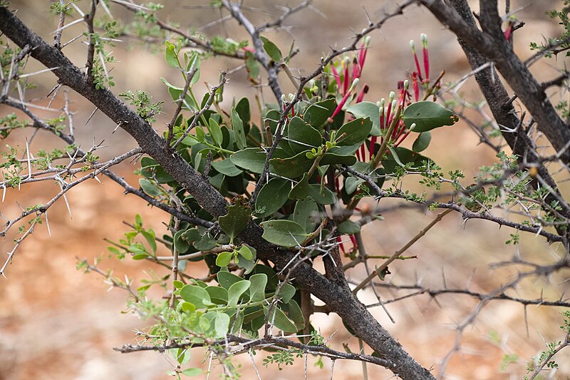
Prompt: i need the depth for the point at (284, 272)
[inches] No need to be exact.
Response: 21 inches

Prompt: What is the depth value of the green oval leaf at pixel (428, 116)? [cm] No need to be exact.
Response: 52 centimeters

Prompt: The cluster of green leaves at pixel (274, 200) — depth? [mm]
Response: 519 millimeters

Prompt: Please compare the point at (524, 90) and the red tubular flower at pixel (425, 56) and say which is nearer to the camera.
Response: the point at (524, 90)

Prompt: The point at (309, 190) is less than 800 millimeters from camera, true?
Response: yes

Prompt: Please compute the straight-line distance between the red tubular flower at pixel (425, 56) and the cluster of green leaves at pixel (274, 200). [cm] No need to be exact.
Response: 15 centimeters

